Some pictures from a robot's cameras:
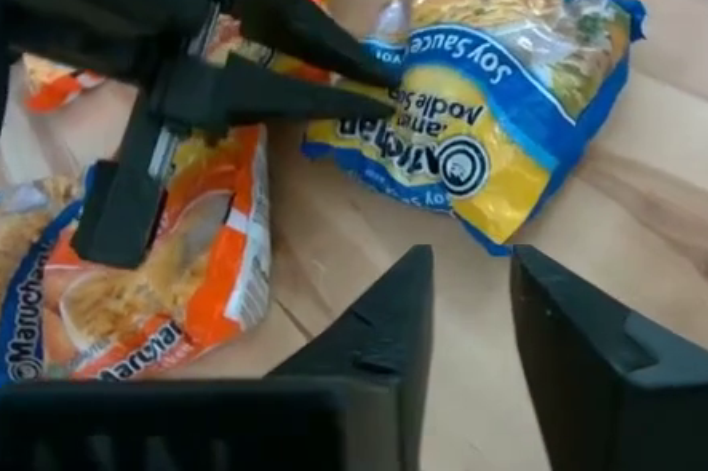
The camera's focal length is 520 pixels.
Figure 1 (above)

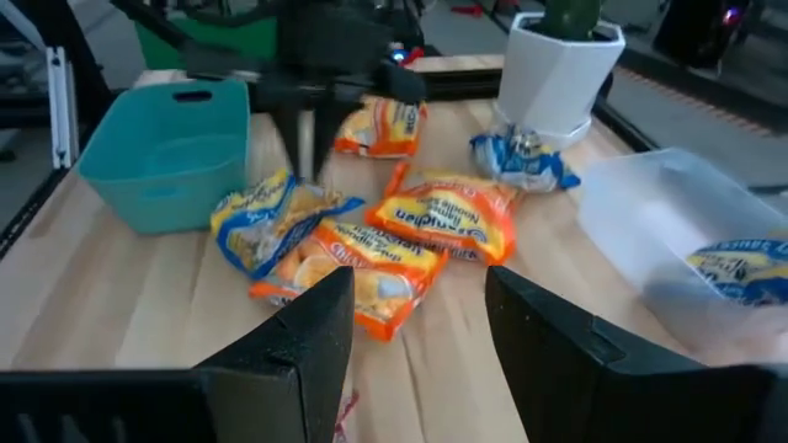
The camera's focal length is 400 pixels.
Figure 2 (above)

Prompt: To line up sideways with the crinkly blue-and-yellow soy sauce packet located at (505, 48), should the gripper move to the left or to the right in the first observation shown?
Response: right

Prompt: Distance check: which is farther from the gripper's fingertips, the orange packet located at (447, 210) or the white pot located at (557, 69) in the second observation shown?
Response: white pot

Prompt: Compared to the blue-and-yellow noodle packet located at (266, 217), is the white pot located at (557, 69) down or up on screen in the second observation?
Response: up

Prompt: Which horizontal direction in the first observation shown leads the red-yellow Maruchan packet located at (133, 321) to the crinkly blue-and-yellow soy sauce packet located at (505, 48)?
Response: right

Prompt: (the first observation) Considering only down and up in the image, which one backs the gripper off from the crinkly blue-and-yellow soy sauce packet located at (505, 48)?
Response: down

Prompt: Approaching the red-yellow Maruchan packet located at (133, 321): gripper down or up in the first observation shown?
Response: down

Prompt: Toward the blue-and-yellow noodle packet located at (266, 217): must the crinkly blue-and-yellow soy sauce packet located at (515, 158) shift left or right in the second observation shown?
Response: left

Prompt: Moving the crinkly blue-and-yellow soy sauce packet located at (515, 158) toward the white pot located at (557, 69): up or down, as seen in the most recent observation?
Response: up

